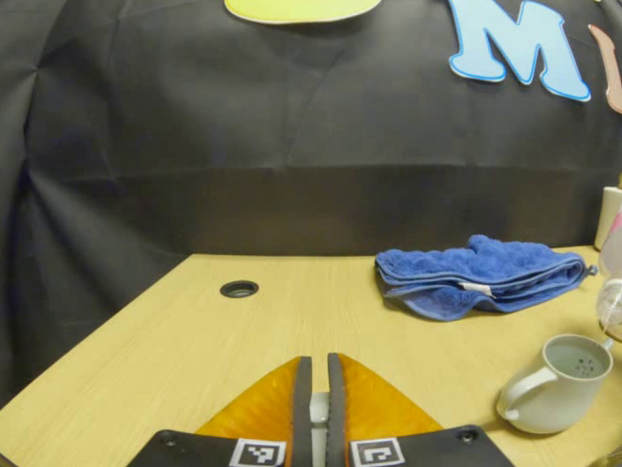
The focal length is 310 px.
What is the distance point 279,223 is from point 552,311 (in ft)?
1.548

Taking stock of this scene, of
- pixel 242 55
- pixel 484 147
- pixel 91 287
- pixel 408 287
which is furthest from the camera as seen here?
pixel 91 287

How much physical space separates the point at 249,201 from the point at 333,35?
37.3cm

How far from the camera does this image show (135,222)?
1.755 ft

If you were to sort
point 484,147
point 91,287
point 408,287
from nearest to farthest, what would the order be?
point 408,287
point 484,147
point 91,287

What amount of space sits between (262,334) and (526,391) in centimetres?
26.6

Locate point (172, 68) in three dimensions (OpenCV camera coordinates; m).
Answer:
(-0.246, -0.327, 0.415)

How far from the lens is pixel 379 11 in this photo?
39.7 centimetres

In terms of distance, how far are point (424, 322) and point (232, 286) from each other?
0.281 m

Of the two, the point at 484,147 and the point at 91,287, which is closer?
the point at 484,147

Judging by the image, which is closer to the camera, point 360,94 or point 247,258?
point 360,94

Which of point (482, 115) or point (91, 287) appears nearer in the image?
point (482, 115)

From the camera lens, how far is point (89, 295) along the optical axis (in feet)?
1.794

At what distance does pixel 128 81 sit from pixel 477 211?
2.323ft

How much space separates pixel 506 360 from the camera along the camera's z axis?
228 millimetres

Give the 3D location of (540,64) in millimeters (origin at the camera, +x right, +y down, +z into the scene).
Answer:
(472, -393, 380)

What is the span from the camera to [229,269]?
51.3 centimetres

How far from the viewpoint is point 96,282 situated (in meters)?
0.544

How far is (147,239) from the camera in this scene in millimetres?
556

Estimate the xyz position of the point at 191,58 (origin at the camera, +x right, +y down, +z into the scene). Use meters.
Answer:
(-0.212, -0.345, 0.412)

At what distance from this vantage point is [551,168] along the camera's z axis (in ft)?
1.482

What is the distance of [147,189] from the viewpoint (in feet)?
1.658

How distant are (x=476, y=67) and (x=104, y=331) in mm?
741
